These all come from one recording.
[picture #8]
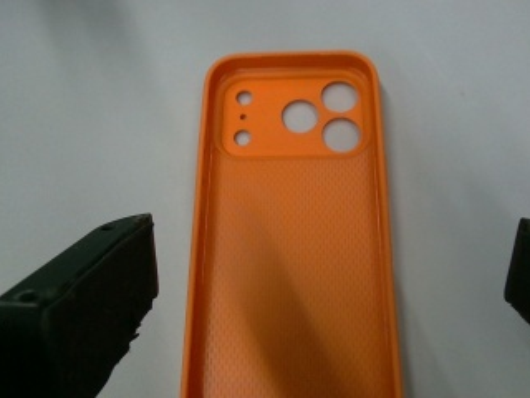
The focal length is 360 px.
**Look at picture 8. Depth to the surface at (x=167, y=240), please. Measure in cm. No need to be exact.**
About 15 cm

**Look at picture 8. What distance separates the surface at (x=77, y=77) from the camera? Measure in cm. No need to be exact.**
About 19 cm

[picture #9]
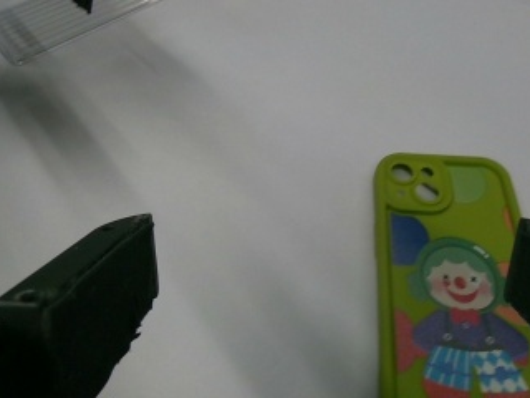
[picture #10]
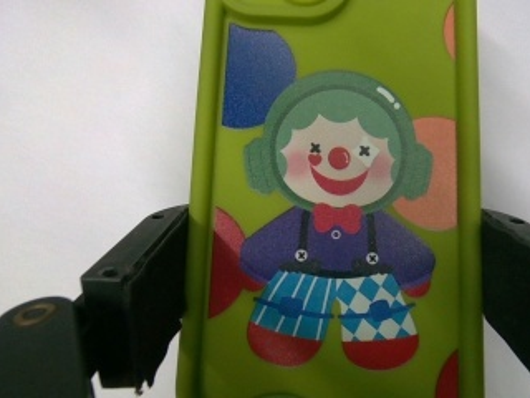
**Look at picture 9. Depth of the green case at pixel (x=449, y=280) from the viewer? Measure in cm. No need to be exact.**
About 16 cm

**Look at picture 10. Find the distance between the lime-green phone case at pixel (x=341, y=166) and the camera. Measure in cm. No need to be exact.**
About 8 cm

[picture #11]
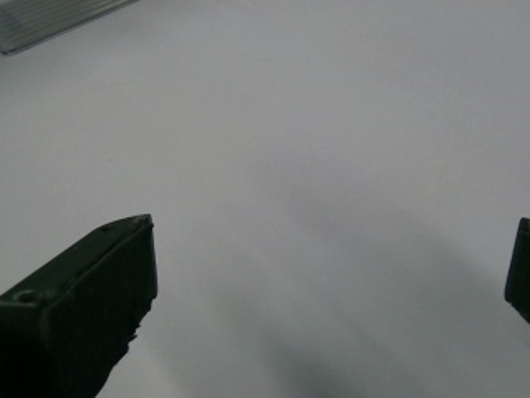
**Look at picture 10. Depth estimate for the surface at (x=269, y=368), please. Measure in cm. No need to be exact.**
About 8 cm

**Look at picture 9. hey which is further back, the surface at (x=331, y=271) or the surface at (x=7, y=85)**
The surface at (x=7, y=85)

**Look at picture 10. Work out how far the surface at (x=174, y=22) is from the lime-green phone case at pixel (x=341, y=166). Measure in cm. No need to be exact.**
About 13 cm

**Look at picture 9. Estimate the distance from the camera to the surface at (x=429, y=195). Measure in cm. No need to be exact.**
About 19 cm

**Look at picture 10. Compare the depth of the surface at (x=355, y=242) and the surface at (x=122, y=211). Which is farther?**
The surface at (x=122, y=211)

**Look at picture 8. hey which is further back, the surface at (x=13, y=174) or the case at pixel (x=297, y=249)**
The surface at (x=13, y=174)

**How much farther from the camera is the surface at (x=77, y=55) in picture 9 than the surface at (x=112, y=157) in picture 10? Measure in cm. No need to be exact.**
16 cm

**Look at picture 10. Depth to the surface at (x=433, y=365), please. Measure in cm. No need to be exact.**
About 7 cm

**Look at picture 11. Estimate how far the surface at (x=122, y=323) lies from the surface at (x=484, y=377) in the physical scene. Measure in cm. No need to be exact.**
About 12 cm

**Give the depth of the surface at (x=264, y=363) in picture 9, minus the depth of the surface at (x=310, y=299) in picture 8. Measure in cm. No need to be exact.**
3 cm

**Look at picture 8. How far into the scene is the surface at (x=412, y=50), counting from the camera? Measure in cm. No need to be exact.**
About 17 cm

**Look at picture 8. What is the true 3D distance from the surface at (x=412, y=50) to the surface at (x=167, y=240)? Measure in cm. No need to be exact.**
About 15 cm

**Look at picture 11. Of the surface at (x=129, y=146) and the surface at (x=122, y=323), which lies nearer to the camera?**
The surface at (x=122, y=323)

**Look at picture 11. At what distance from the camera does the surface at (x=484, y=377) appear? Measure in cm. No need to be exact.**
About 12 cm

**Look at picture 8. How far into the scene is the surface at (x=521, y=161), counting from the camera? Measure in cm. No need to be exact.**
About 15 cm

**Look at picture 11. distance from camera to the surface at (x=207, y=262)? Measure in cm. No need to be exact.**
About 17 cm

